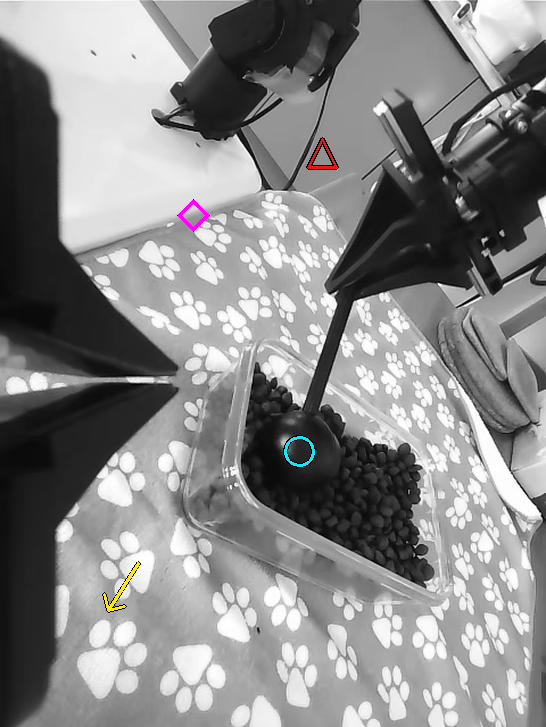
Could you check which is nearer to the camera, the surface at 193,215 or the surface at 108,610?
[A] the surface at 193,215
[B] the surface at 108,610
[B]
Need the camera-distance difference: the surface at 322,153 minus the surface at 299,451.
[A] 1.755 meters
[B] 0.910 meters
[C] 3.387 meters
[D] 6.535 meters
[A]
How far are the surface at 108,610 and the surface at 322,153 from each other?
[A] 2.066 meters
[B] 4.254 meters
[A]
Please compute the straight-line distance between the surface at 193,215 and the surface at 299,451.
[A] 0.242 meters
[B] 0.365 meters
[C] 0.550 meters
[A]
